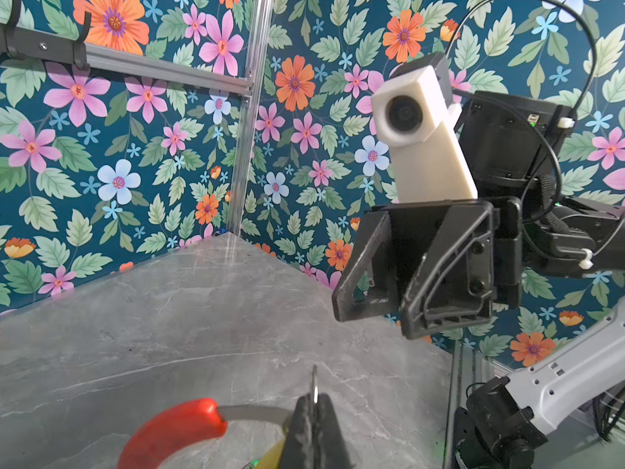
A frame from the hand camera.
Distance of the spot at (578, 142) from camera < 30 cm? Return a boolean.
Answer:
False
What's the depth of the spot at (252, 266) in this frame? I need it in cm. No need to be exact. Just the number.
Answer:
79
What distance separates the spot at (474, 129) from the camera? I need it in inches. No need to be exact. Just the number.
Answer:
9
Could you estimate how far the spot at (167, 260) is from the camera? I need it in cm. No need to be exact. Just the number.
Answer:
73
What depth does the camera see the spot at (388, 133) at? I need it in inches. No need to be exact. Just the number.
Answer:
7
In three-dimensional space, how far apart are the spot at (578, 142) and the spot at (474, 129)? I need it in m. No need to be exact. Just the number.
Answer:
0.49
